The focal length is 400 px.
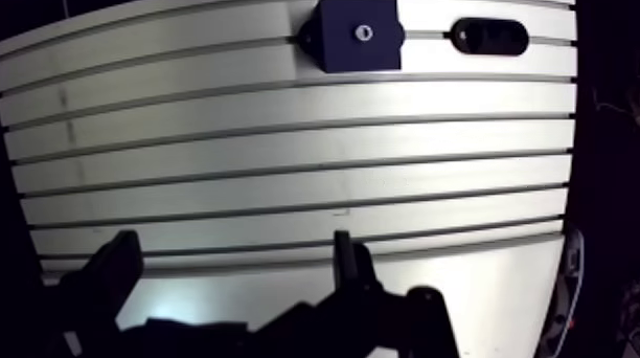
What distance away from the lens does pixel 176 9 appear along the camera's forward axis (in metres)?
0.41

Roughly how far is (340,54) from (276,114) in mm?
117

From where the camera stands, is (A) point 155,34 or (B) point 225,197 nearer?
(A) point 155,34

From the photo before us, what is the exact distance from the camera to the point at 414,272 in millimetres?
514

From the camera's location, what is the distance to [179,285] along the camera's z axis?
0.50 metres

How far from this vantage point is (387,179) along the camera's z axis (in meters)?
0.48

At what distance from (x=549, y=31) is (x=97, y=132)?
1.934 ft

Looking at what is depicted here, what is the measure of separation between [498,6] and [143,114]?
17.64 inches

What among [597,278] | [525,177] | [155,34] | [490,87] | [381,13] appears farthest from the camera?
[597,278]

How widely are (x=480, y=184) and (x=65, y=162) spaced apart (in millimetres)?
546

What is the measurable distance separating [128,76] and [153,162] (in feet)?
0.36

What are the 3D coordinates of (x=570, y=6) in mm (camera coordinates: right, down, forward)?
(371, -257, 468)

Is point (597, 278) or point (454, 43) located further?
point (597, 278)

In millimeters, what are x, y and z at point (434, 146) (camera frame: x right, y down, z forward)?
(139, -40, 474)

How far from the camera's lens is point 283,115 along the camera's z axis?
45.3cm

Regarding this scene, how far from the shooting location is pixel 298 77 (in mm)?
441

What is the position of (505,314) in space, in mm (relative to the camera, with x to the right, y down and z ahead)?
(291, 207, 550)

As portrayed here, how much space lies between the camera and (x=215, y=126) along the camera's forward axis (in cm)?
45.2

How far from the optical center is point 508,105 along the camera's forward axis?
0.46 m

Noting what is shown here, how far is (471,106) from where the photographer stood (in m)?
0.46

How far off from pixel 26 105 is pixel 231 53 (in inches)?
11.55

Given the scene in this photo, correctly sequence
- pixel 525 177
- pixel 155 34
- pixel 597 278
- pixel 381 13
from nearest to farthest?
pixel 381 13, pixel 155 34, pixel 525 177, pixel 597 278

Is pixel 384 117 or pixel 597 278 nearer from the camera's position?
pixel 384 117
